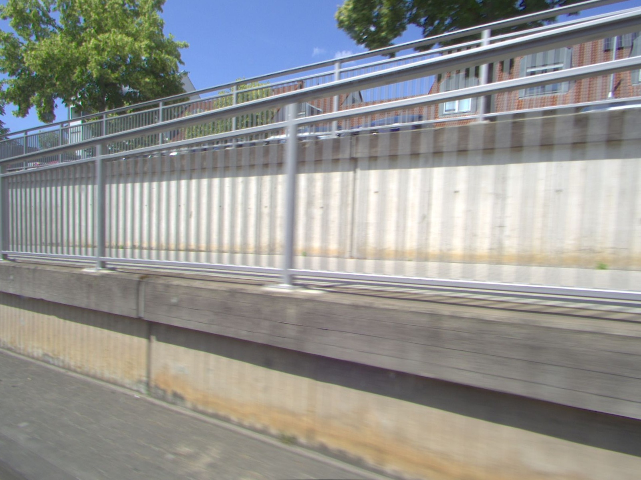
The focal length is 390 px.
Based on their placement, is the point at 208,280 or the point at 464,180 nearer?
the point at 208,280

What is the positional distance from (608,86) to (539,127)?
0.30 m

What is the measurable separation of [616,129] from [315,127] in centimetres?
394

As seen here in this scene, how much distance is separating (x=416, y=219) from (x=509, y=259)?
4.51 ft

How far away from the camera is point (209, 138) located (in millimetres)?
3121

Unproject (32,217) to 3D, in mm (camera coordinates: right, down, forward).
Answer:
(-3567, -274, 4911)

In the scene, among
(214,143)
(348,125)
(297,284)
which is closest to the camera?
(348,125)

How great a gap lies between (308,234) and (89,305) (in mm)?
2556

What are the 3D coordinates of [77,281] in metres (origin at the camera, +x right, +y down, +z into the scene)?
(-2.42, 0.40, 3.95)

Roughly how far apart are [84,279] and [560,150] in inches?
220

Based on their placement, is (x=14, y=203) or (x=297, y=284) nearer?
(x=297, y=284)

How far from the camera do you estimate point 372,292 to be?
2.70 metres

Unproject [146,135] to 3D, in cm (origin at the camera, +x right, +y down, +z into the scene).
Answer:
(-159, -92, 363)

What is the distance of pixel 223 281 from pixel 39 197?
3.09 m

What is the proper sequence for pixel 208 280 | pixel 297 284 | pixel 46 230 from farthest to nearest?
pixel 46 230, pixel 208 280, pixel 297 284

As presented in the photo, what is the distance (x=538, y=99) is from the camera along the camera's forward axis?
1885 millimetres

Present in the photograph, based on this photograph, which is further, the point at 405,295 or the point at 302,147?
the point at 302,147

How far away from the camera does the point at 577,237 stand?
15.7 feet

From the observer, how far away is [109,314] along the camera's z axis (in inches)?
149

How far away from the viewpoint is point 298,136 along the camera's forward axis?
2660mm

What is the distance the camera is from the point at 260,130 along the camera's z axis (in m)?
2.84

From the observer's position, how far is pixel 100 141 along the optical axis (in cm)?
394

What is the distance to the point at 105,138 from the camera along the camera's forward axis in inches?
153
